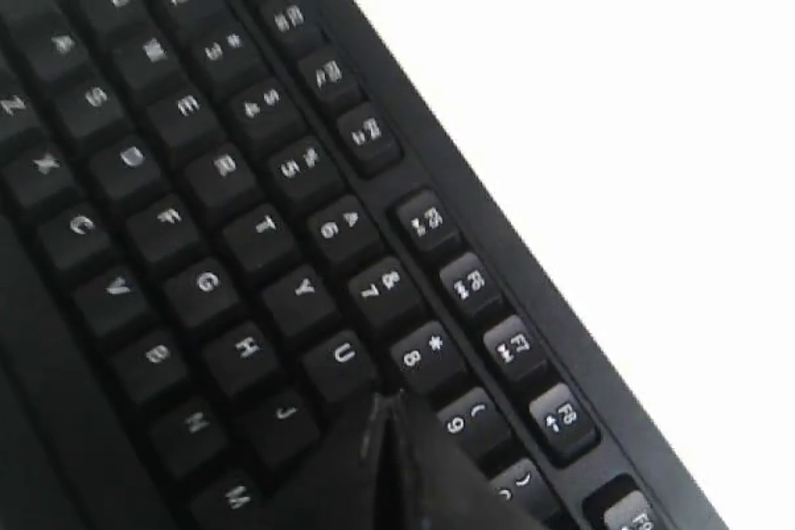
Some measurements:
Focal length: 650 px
Teleop check: in the wrist view, should I jog up or down to line up with the keyboard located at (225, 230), and how far?
Up by 3.2 centimeters
Relative to the gripper, how far over to the left or right is the keyboard?
Left by 3.8 centimeters
Along the gripper's pointing direction, would the keyboard lie beyond a 10 centimeters advance? Yes or no?
No
